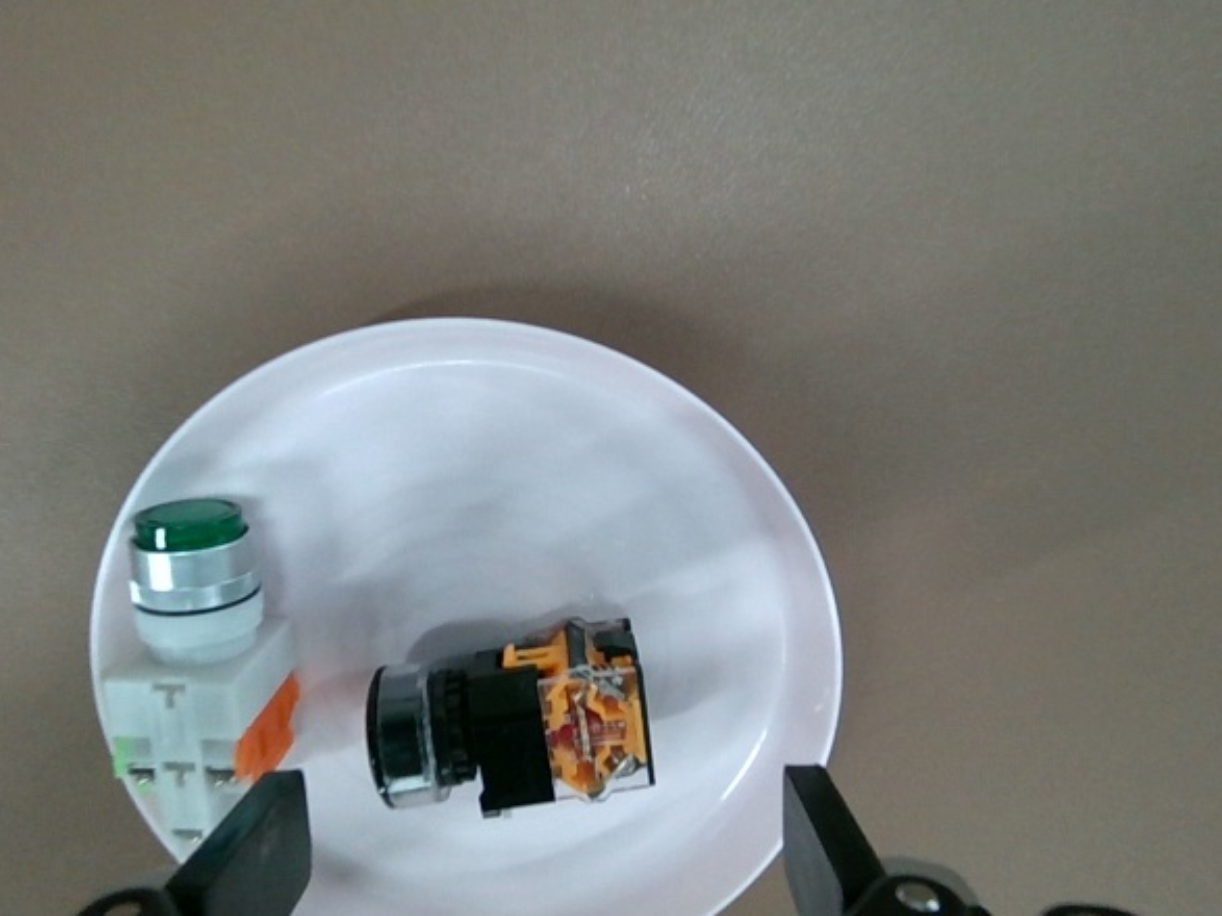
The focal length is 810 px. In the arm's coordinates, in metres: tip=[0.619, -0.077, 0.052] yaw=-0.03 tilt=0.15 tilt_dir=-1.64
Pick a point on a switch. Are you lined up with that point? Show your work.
Switch: pixel (511, 735)
Going straight down, the gripper lands at: (552, 702)
Error right in the picture ≈ -0.010 m
Error up in the picture ≈ -0.007 m
Picture right, in the arm's axes = (cos(yaw), sin(yaw)) = (cos(-0.03), sin(-0.03)) = (1.000, -0.030)
Picture up, in the arm's axes = (-sin(yaw), cos(yaw)) = (0.030, 1.000)
Move = error right × picture right + error up × picture up = -0.010 × (1.000, -0.030) + (-0.007) × (0.030, 1.000) = (-0.010, -0.007) m
Target = tip + move = (0.619, -0.077) + (-0.010, -0.007) = (0.609, -0.084) m
Length of the move = √((-0.010)² + (-0.007)²) = 0.012 m
Lined up (within 0.02 m)? 0.012 < 0.02, so yes
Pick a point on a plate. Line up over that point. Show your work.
Plate: pixel (467, 465)
Going straight down, the gripper lands at: (552, 702)
Error right in the picture ≈ -0.022 m
Error up in the picture ≈ 0.053 m
Picture right, in the arm's axes = (cos(yaw), sin(yaw)) = (cos(-0.03), sin(-0.03)) = (1.000, -0.030)
Picture up, in the arm's axes = (-sin(yaw), cos(yaw)) = (0.030, 1.000)
Move = error right × picture right + error up × picture up = -0.022 × (1.000, -0.030) + 0.053 × (0.030, 1.000) = (-0.020, 0.054) m
Target = tip + move = (0.619, -0.077) + (-0.020, 0.054) = (0.599, -0.023) m
Length of the move = √((-0.020)² + 0.054²) = 0.058 m
Lined up before moving (within 0.02 m)? 0.058 ≥ 0.02, so no
